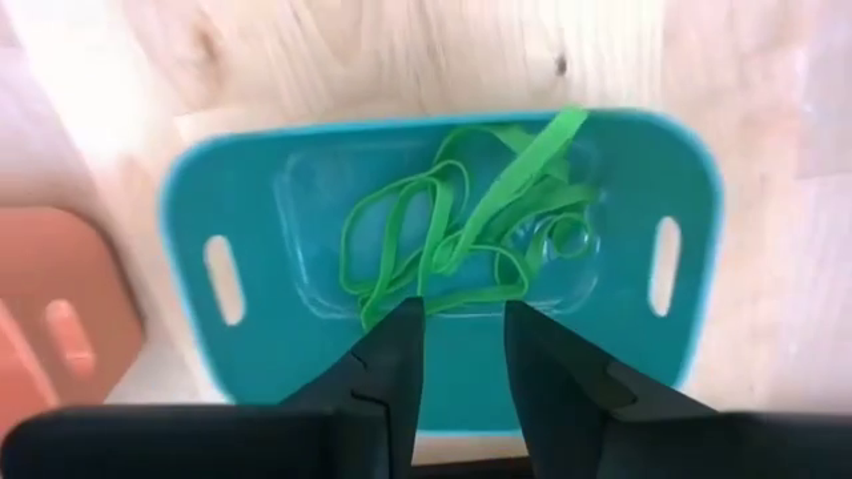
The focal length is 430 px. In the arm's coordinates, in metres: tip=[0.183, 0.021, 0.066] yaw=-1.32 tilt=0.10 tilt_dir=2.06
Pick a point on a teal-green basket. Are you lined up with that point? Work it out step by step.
Teal-green basket: at (233, 173)
Spot straight below the gripper: (470, 240)
Gap right in the picture ≈ -0.078 m
Gap up in the picture ≈ 0.027 m
Picture right, in the arm's axes = (cos(yaw), sin(yaw)) = (cos(-1.32), sin(-1.32)) = (0.248, -0.969)
Picture up, in the arm's axes = (-sin(yaw), cos(yaw)) = (0.969, 0.248)
Move = gap right × picture right + gap up × picture up = -0.078 × (0.248, -0.969) + 0.027 × (0.969, 0.248) = (0.007, 0.082) m
New position = tip + move = (0.183, 0.021) + (0.007, 0.082) = (0.190, 0.103) m
Length of the move = √(0.007² + 0.082²) = 0.082 m
Lined up (within 0.02 m)? 0.082 ≥ 0.02, so no
